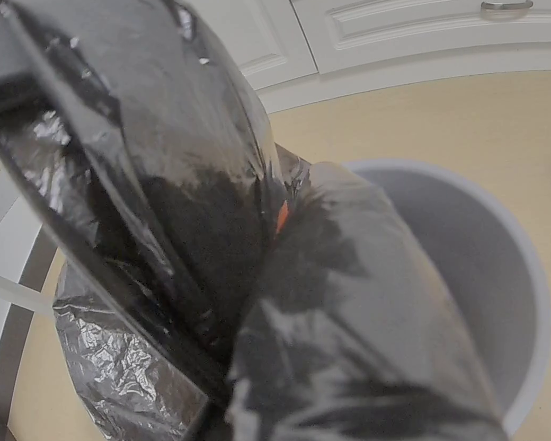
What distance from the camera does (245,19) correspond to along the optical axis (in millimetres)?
466

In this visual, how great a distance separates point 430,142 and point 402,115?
0.093 metres

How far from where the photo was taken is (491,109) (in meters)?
0.447

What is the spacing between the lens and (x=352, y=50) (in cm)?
50.3

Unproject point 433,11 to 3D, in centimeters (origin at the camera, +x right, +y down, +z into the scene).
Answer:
(29.8, -38.1, 39.8)

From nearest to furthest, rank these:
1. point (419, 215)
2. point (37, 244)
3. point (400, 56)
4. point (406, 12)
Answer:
point (419, 215), point (406, 12), point (400, 56), point (37, 244)

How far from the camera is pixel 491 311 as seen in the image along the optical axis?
17.2cm

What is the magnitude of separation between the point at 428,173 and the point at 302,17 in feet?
1.446

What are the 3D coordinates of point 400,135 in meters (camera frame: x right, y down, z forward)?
(0.246, -0.164, 0.506)

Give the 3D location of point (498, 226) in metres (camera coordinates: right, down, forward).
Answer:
(0.148, 0.003, 0.155)

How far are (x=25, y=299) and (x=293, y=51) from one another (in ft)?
2.254

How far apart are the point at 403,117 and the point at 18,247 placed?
4.070 feet

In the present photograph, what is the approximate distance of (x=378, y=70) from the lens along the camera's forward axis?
54.0 centimetres

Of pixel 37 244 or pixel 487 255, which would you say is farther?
pixel 37 244

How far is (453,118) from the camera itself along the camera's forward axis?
47.5 cm

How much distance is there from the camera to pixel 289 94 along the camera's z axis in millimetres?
631

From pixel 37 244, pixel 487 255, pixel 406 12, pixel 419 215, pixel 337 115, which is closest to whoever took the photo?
pixel 487 255

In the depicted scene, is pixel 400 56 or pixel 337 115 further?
pixel 337 115

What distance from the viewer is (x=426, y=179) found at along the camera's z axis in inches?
7.58

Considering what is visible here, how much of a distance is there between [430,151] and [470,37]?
25.9 centimetres

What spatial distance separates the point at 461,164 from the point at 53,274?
1.220 m

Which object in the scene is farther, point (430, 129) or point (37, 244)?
point (37, 244)

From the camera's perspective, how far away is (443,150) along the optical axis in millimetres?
454
